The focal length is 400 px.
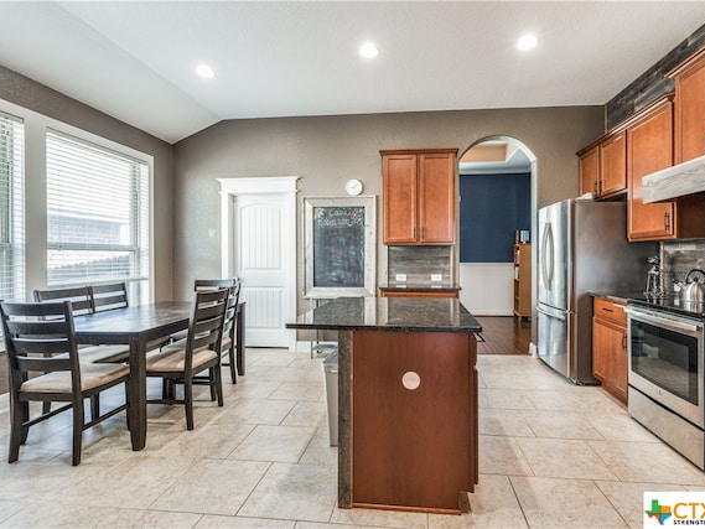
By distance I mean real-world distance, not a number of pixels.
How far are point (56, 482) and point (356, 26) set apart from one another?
346 centimetres

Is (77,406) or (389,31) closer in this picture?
(77,406)

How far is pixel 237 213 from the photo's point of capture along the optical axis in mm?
5204

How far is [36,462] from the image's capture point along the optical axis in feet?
7.50

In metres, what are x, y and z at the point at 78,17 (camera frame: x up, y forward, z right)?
(1.78, 2.88, -1.97)

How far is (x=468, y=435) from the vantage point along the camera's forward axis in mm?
1783

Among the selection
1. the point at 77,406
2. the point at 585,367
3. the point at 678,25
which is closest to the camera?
the point at 77,406

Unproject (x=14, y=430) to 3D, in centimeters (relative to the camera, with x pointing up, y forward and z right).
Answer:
(-95, 229, -194)

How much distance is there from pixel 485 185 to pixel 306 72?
194 inches

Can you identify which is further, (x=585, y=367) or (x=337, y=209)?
(x=337, y=209)

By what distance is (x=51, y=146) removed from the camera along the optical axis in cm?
356

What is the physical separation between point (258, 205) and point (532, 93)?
135 inches

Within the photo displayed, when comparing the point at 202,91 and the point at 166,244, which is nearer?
the point at 202,91

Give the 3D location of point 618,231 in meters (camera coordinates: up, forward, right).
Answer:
(0.29, 3.46, 2.34)

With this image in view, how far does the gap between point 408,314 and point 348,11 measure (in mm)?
2199

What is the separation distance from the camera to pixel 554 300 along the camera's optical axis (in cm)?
388

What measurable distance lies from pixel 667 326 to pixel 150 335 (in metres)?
3.19

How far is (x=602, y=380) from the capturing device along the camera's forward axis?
11.1 feet

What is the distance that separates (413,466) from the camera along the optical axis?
1814mm

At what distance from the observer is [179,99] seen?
14.2 ft

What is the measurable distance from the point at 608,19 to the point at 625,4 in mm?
159

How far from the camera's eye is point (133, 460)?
2.31 m

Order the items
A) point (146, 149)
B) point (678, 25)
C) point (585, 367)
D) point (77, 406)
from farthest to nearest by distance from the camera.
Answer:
point (146, 149) → point (585, 367) → point (678, 25) → point (77, 406)
